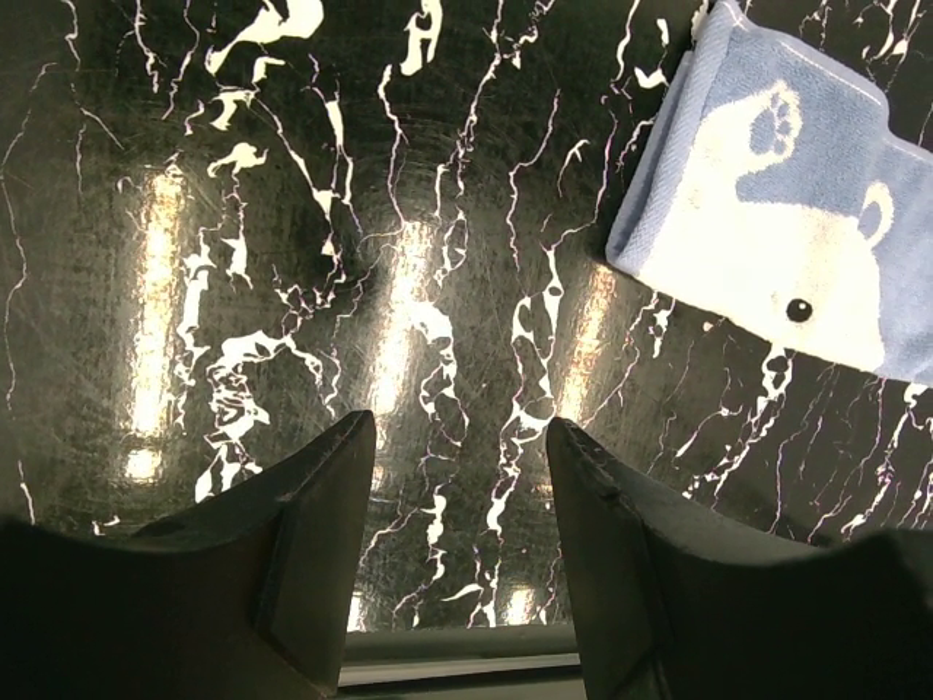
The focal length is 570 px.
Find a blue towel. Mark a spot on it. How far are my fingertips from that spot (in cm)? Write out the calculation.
Where the fingertips would meet: pixel (461, 429), depth ≈ 14.9 cm
Blue towel: pixel (776, 212), depth ≈ 29.4 cm
Forward = object depth - fingertip depth = 29.4 - 14.9 = 14.5 cm
Right of the fingertips ≈ 16.2 cm
Down from the fingertips ≈ -9.4 cm
Distance = √(forward² + right² + down²) = √(14.5² + 16.2² + (-9.4)²) = 23.7 cm
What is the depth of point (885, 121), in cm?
30.0
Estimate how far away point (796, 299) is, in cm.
31.4
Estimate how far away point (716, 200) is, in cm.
27.8
